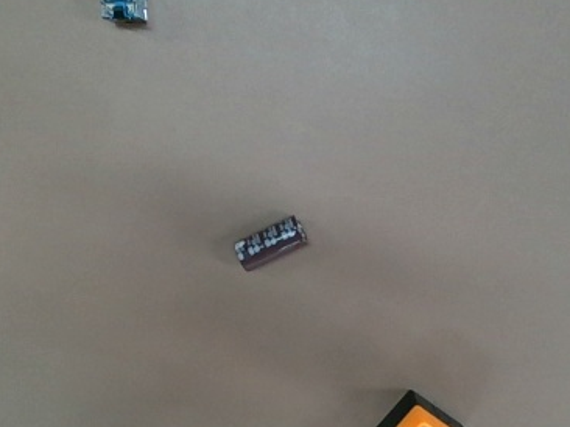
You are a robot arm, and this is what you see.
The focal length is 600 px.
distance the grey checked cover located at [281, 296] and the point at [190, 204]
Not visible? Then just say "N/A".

N/A

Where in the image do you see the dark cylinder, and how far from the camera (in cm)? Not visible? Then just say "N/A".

[271, 242], 53.6 cm

